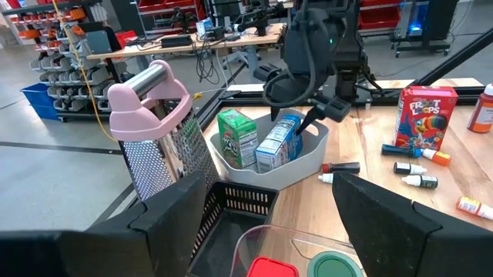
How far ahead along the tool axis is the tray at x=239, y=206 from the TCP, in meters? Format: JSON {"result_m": 0.255}
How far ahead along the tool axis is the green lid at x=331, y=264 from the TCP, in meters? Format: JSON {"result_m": 0.070}
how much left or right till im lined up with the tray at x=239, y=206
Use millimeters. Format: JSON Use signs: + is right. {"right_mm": -27}
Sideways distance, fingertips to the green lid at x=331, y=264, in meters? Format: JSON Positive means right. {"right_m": 0.062}
